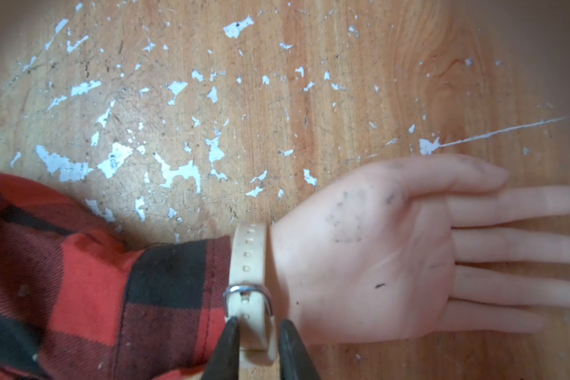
- Distance and direction, both horizontal and vertical, from the gripper's aim to the cream strap (cm)?
- left 0.5 centimetres, then up 1.3 centimetres
- How far are the pincers' tips from the red sleeve?
(1) 7.7 centimetres
(2) 13.1 centimetres
- 1
- What's the approach-axis offset to the cream strap from the fingertips (cm)?
- 0.6 centimetres
